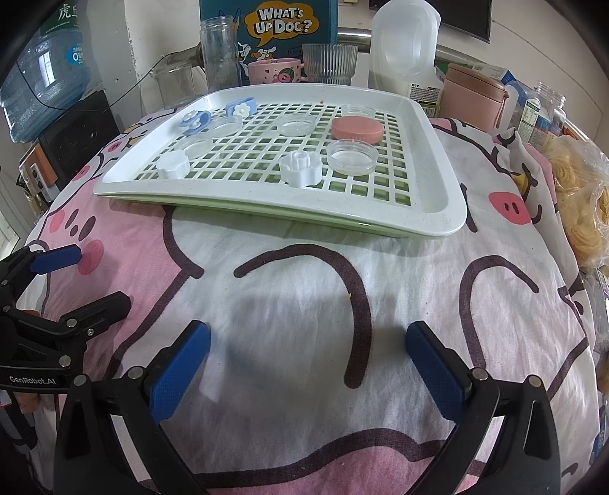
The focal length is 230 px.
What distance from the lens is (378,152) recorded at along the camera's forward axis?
18.6cm

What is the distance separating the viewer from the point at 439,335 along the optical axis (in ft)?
0.34

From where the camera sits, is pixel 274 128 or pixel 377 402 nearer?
pixel 377 402

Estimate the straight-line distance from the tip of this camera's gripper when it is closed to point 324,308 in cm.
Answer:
1.9

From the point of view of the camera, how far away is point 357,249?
13.5 centimetres

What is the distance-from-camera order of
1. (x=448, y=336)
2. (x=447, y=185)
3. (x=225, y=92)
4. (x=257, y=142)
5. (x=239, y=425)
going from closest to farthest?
(x=239, y=425), (x=448, y=336), (x=447, y=185), (x=257, y=142), (x=225, y=92)

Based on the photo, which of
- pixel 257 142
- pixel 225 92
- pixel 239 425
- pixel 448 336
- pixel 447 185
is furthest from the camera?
pixel 225 92

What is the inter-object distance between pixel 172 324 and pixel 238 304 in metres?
0.04

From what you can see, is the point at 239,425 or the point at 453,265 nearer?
the point at 239,425

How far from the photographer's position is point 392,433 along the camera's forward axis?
0.07 m

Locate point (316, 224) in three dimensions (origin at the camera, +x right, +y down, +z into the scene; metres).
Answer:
(0.006, -0.020, 0.147)

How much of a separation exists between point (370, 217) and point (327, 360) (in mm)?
70

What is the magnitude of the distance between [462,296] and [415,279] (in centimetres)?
3.4

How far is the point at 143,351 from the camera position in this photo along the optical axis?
98 mm

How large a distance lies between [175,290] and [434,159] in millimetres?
196

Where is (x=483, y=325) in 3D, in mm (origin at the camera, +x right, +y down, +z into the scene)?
(104, 41, 104)

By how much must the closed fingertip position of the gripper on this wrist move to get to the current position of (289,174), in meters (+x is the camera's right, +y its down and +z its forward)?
(-0.013, -0.091, 0.021)

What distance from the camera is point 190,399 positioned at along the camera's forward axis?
3.37 inches

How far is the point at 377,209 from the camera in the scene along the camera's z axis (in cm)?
11.0

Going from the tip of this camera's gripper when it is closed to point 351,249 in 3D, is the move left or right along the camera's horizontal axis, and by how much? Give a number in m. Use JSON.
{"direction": "right", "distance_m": 0.025}

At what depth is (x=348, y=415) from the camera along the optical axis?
0.08 metres

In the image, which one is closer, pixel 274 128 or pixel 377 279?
pixel 377 279

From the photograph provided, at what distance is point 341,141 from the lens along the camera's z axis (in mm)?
181

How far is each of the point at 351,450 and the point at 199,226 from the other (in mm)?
160

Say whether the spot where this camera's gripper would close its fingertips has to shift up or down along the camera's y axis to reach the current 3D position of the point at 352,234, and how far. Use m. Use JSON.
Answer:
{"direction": "up", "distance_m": 0.050}

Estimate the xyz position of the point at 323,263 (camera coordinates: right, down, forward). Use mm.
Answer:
(9, 4, 130)

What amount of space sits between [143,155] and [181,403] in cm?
25.5
